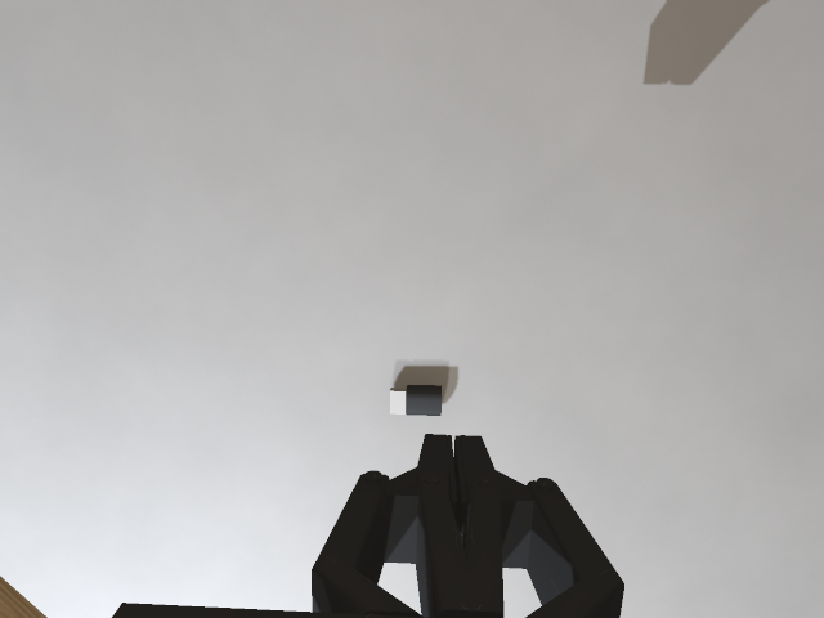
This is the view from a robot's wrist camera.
Input: pointing line of jaws within 4 centimetres of the plug
Reply YES or NO.
Output: YES
Input: how far is the point at <1, 430> off the gripper centerline, left or right? Tell me briefly.
Output: Something like 24.3 centimetres left.
Input: Could you estimate how far the point at <367, 413> is from the fingertips of the gripper? Tell me briefly.
Output: Around 11.8 centimetres, I'd say.
